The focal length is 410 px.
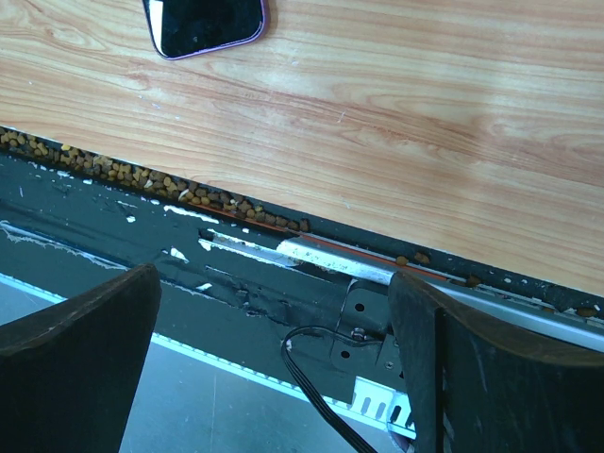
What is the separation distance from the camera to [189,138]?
0.257 meters

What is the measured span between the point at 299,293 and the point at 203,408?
157mm

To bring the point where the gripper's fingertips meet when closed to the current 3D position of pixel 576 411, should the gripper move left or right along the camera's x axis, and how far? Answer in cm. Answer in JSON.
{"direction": "right", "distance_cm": 4.7}

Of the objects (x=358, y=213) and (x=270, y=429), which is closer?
(x=358, y=213)

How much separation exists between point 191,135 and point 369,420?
24.2 cm

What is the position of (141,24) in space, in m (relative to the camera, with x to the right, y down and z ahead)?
(-0.097, -0.122, 0.238)

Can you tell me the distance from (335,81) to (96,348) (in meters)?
0.177

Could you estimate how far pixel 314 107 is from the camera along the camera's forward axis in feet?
0.748

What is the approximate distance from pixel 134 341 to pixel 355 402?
221mm

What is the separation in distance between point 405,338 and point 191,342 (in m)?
0.239

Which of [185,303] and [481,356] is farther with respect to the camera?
[185,303]

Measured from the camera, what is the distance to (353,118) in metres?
0.225

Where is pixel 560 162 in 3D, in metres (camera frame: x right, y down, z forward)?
(0.129, -0.032, 0.205)

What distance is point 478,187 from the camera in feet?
0.724

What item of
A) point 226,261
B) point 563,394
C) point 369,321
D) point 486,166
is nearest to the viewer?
point 563,394

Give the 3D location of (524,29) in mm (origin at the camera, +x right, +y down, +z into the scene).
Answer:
(103, -91, 189)

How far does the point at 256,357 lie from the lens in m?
0.310

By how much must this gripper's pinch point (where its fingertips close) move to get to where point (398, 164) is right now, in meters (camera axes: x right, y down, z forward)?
(0.065, -0.052, 0.079)

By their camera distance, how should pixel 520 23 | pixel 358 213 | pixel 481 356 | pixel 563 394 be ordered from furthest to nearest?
pixel 358 213
pixel 520 23
pixel 481 356
pixel 563 394

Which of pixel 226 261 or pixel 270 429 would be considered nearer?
pixel 226 261

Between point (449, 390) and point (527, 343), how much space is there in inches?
0.88

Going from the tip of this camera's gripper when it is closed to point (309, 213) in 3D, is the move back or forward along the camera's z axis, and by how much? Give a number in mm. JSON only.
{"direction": "forward", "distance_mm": 104}

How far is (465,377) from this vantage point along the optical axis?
3.27 inches

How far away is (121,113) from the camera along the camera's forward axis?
0.867 ft

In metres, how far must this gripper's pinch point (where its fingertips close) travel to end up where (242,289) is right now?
0.148

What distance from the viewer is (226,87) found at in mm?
238

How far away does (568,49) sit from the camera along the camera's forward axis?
187mm
